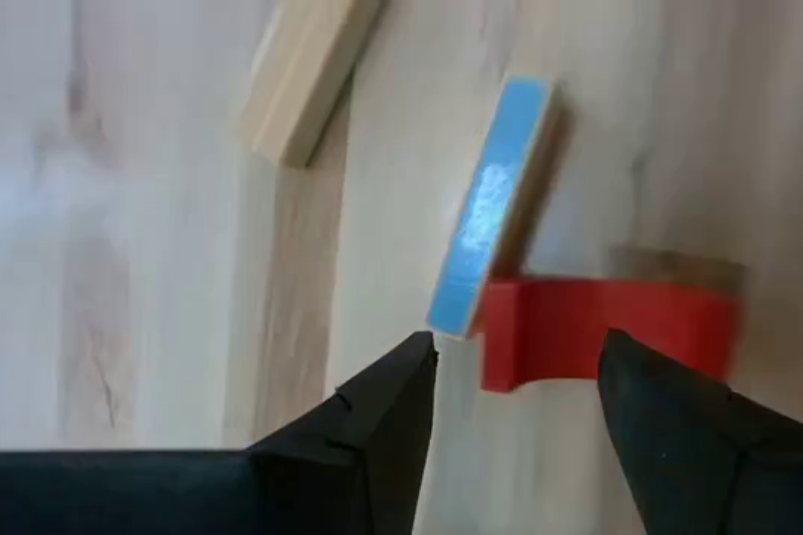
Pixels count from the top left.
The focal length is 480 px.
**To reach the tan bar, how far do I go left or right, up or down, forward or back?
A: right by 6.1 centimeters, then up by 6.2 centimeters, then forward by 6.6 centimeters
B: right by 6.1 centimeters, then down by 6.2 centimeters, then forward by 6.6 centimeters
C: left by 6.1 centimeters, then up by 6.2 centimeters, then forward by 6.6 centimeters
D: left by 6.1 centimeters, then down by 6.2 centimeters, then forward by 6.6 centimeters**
C: left by 6.1 centimeters, then up by 6.2 centimeters, then forward by 6.6 centimeters

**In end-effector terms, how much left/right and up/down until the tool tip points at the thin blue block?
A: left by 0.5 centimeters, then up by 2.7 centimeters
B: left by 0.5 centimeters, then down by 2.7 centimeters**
A: left by 0.5 centimeters, then up by 2.7 centimeters

